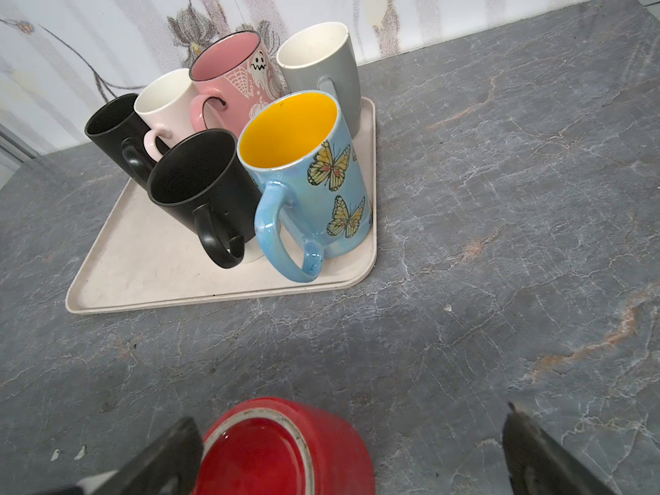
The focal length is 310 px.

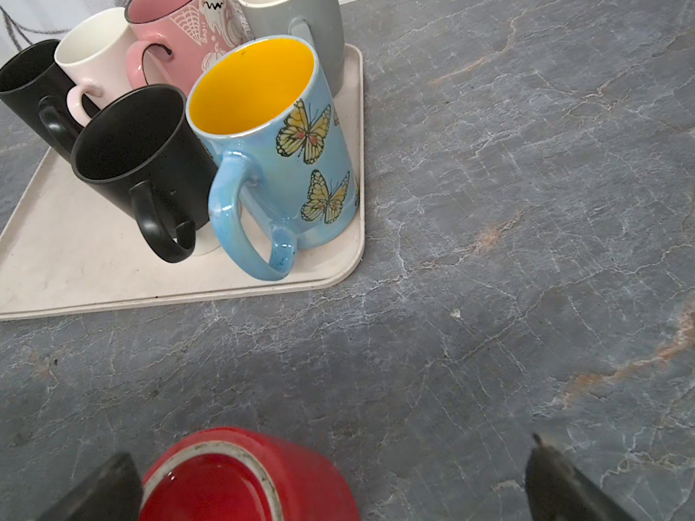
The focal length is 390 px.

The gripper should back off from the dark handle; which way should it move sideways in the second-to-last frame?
Right
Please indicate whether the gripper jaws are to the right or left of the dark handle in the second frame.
Right
